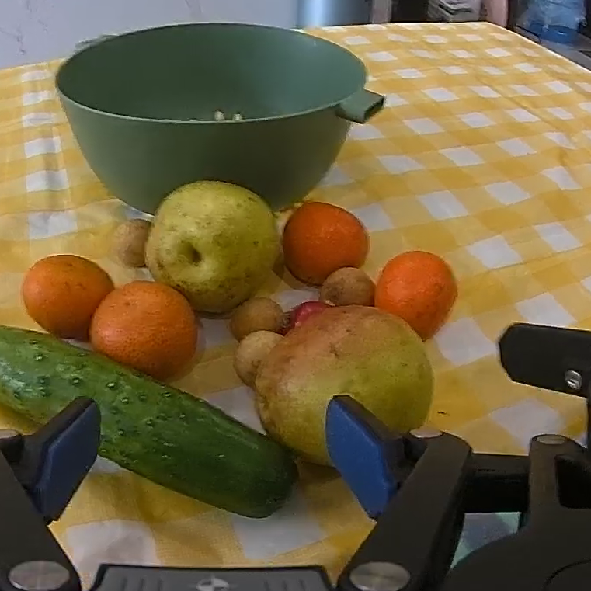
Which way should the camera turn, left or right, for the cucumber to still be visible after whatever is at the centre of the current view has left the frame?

left

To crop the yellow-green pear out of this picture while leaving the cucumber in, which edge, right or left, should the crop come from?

right

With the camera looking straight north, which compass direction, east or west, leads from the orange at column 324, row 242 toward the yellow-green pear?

west

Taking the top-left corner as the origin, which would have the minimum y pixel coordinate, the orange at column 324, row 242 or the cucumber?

the orange

